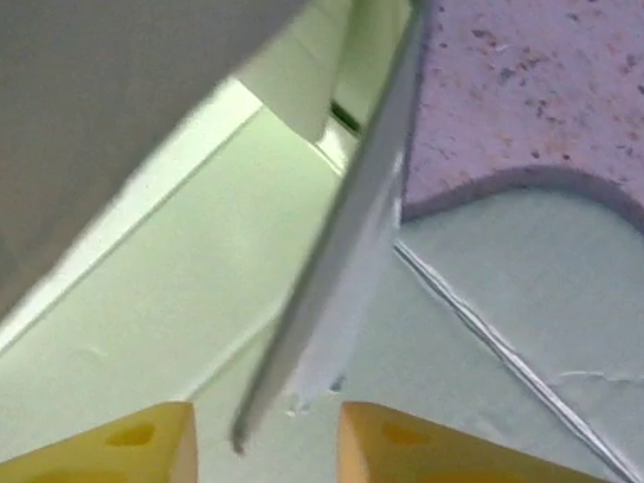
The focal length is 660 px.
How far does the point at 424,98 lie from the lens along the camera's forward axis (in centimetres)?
15.4

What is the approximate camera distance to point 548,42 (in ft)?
0.502

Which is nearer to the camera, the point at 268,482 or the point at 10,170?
the point at 10,170

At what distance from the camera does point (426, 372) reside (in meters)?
0.144

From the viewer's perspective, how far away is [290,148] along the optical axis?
0.155 metres

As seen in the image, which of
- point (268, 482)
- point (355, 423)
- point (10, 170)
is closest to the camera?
point (10, 170)

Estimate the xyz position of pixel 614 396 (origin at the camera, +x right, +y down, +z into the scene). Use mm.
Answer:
(58, 31, 140)

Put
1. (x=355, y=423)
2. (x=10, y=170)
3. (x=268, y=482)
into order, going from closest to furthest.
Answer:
(x=10, y=170)
(x=355, y=423)
(x=268, y=482)

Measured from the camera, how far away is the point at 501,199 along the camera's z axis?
14.8 cm

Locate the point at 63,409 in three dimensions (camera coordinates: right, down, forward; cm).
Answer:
(-6.0, 3.9, 15.0)

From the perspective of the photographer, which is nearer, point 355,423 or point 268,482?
point 355,423

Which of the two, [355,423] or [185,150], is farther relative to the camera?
[185,150]

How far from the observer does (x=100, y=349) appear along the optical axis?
0.496 ft

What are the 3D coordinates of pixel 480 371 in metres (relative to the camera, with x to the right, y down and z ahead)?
(0.032, 0.027, 0.143)

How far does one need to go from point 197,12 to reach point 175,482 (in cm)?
5.3

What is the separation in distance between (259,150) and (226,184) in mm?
11

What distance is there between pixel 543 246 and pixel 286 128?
63 mm

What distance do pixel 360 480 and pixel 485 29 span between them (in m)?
0.114

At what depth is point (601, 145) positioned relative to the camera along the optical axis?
5.83 inches

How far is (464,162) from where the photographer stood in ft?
0.494

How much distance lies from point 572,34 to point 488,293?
6.3 centimetres

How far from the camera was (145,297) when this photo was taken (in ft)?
0.500

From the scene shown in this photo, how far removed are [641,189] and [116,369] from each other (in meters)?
0.122
